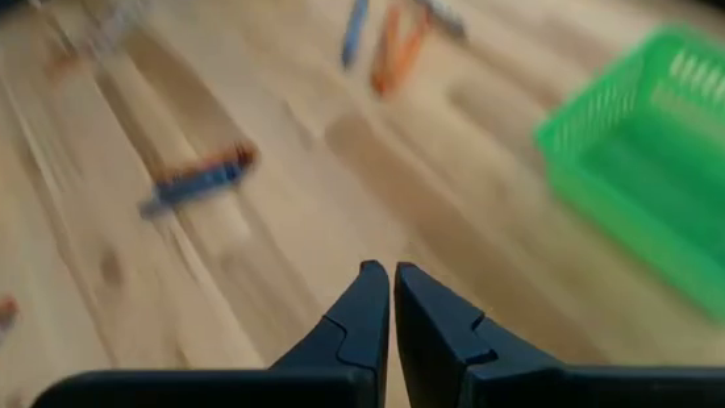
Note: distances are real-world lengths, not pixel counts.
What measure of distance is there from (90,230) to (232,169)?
0.137m

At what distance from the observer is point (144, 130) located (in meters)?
0.393

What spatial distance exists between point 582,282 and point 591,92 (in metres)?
0.113

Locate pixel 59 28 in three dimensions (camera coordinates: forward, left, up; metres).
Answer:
(0.496, 0.360, 0.209)

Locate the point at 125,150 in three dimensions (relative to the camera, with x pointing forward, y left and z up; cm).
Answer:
(38.8, 21.9, 4.9)

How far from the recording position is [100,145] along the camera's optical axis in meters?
0.399

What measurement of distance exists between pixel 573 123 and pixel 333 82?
0.196 metres

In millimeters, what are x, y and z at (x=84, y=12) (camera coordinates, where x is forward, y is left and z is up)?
(498, 331, 228)

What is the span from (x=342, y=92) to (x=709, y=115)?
9.95 inches

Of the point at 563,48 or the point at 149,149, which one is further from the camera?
the point at 149,149

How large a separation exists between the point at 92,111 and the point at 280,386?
481 millimetres

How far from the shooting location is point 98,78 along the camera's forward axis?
44.1cm

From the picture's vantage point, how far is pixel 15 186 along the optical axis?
399 millimetres

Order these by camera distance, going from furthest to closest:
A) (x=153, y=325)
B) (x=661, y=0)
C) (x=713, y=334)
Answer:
(x=661, y=0)
(x=153, y=325)
(x=713, y=334)

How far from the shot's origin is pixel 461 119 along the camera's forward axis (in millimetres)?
327

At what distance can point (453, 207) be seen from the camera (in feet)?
0.975

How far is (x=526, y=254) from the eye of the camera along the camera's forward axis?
273 millimetres

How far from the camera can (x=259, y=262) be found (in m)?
0.311

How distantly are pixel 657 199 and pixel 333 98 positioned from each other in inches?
9.64

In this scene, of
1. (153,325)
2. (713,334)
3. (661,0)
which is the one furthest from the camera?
(661,0)

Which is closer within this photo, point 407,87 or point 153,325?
point 153,325

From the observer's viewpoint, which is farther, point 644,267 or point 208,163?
point 208,163

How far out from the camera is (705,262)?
20.0 cm
